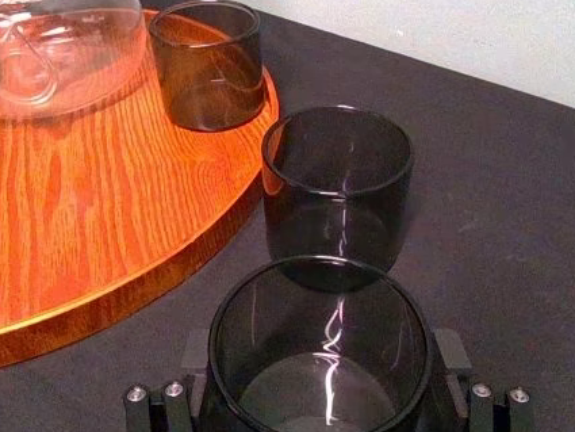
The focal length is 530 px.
- the depth at pixel (429, 15)? I need it in centimeters. A rough figure will do. Answer in JSON.
- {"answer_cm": 38}
- Give the depth of pixel (391, 266) relative to the camera. I need it in centimeters. A rough figure will do. Answer in JSON.
- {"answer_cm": 25}
- What's the camera depth reading for pixel (535, 229)? I need it in centimeters. A rough figure will do. Answer in JSON.
- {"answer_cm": 26}
